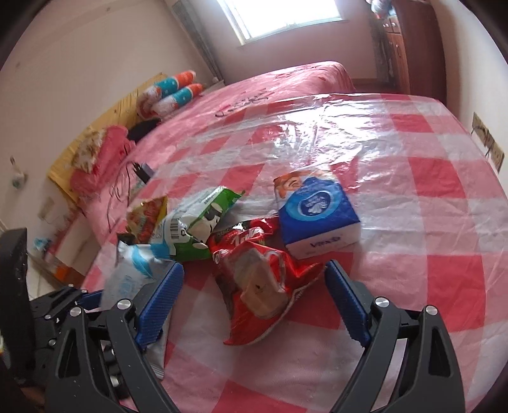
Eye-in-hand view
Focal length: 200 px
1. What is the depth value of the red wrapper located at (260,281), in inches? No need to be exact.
4 in
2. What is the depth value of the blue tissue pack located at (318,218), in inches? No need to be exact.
5 in
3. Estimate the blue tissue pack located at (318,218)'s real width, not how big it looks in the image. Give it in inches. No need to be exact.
2 in
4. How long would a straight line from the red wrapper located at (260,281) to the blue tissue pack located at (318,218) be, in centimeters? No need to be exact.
6 cm
